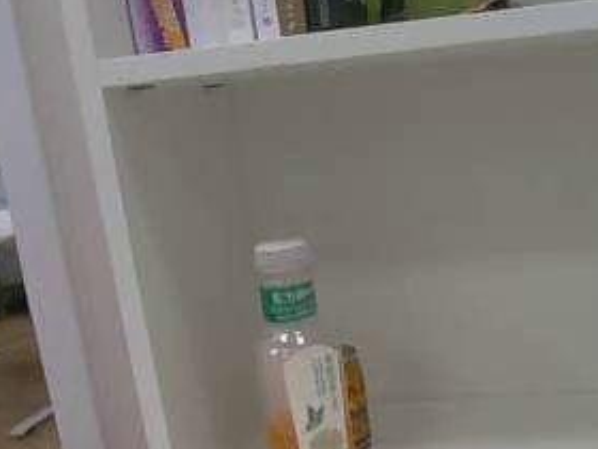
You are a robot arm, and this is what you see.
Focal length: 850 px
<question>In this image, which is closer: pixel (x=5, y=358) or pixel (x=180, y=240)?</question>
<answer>pixel (x=180, y=240)</answer>
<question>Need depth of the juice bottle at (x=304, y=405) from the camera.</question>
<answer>62.1 centimetres</answer>
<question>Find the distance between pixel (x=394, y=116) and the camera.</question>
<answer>79.2 centimetres</answer>
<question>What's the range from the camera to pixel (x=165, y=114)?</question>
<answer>69.9 centimetres</answer>
